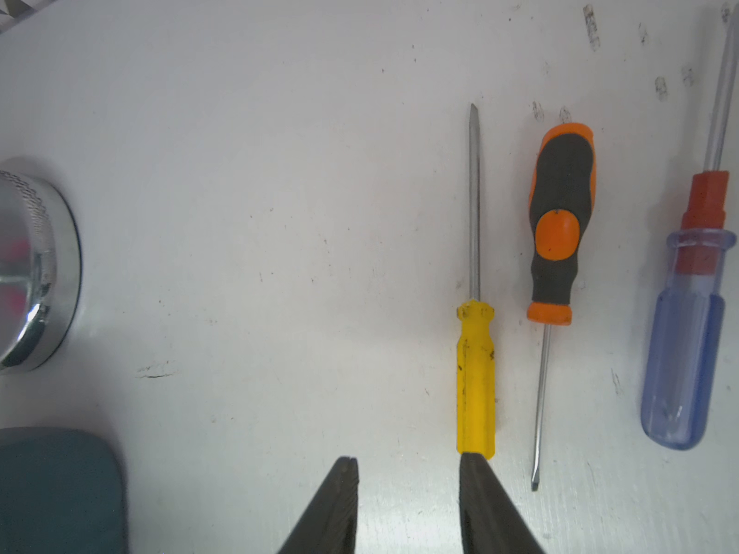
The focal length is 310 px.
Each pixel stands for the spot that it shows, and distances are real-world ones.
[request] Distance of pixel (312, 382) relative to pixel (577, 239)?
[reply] 15.2cm
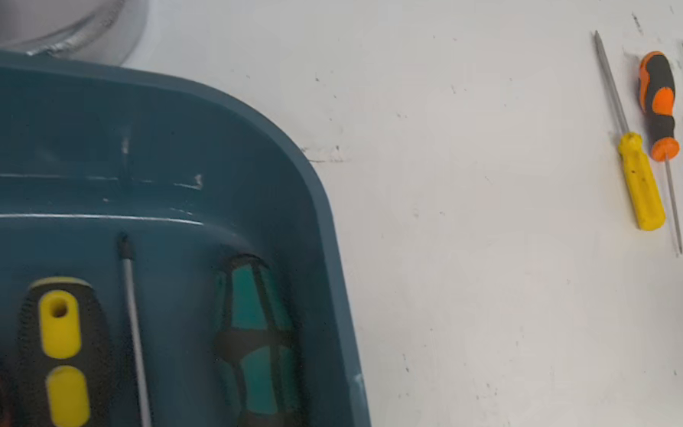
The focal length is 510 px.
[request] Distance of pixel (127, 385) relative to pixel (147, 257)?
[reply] 5.1cm
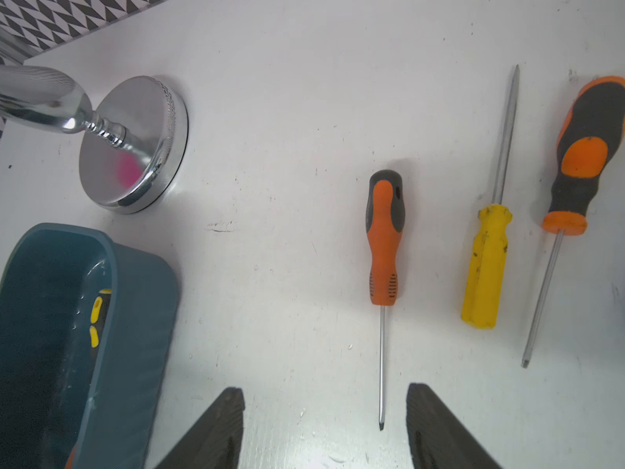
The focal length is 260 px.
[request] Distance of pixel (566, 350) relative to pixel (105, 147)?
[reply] 43.1cm
